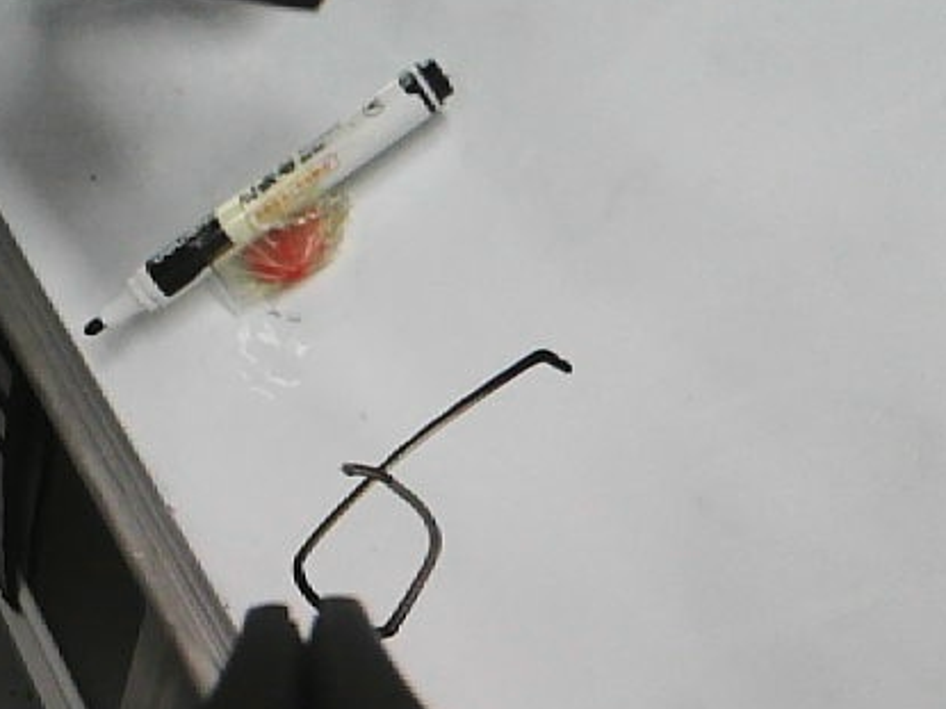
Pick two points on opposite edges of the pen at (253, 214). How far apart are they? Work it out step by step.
Real size ≈ 14.5 cm
Edge pixels: (91, 334), (443, 74)
Size in pixels = √((443 - 91)² + (334 - 74)²) = 438 px
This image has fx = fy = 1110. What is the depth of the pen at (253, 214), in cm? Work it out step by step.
Depth = focal length × real size / size in pixels = 1110 × 14.5 / 438 = 36.7 cm
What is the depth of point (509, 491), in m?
0.322
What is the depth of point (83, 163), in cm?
41.2
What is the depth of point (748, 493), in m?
0.296
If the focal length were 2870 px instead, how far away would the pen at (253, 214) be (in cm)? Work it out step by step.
Depth = focal length × real size / size in pixels = 2870 × 14.5 / 438 = 95.0 cm
